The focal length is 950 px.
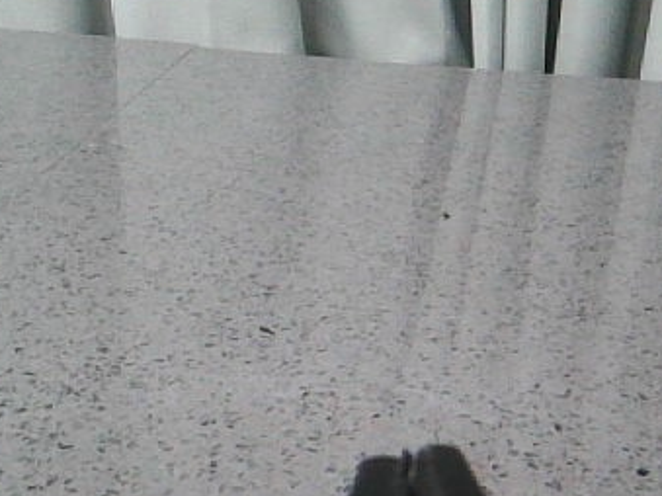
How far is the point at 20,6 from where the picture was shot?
0.667 m

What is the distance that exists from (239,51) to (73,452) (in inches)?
16.74

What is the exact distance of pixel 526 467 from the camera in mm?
253

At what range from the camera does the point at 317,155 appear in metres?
0.472

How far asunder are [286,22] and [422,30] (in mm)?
94

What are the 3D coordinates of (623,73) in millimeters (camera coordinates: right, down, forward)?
(201, -120, 644)

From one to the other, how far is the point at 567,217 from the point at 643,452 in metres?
0.165

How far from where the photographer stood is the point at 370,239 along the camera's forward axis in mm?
383

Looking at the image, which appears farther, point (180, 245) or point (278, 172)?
point (278, 172)

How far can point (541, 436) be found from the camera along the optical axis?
266mm

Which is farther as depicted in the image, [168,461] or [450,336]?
[450,336]

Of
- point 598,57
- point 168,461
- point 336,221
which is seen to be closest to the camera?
point 168,461

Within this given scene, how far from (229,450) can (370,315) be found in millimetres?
84

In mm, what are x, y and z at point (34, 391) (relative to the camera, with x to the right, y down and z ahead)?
(-85, 41, 284)

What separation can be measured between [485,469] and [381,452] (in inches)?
1.12

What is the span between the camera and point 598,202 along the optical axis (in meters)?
0.425

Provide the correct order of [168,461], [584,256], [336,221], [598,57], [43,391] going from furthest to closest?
1. [598,57]
2. [336,221]
3. [584,256]
4. [43,391]
5. [168,461]

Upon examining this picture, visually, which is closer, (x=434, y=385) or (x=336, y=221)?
(x=434, y=385)

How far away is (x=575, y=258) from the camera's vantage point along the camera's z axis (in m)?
0.370

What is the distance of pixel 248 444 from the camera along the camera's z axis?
262 millimetres

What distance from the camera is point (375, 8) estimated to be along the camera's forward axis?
66.1 cm

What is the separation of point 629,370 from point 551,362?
0.081 feet

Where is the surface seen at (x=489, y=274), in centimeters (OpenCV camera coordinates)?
(6.0, 1.0, 35.6)
